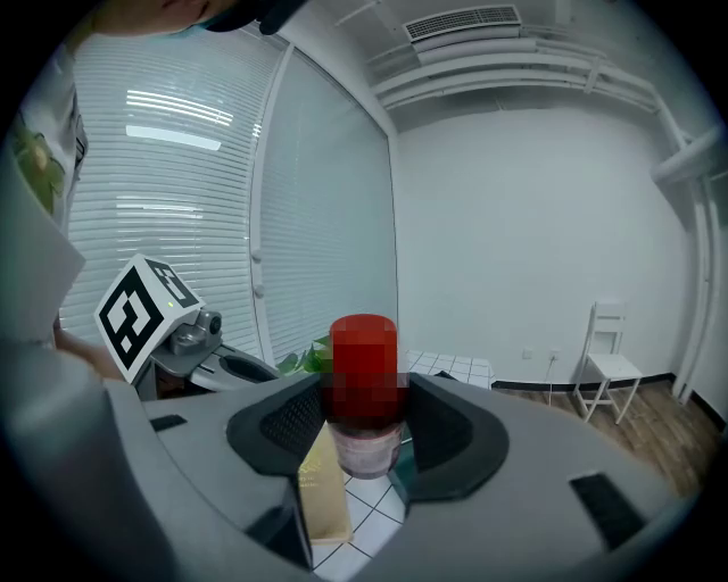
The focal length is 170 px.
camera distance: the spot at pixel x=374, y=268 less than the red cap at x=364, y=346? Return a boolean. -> false
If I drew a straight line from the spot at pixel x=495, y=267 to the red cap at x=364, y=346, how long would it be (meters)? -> roughly 1.524 meters
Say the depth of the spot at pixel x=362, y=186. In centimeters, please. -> 97.9 centimeters from the camera.
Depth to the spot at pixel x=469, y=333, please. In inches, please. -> I'd say 51.2 inches.
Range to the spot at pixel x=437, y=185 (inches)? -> Somewhere near 50.4 inches.
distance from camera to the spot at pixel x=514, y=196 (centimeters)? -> Somewhere near 104.6 centimeters.
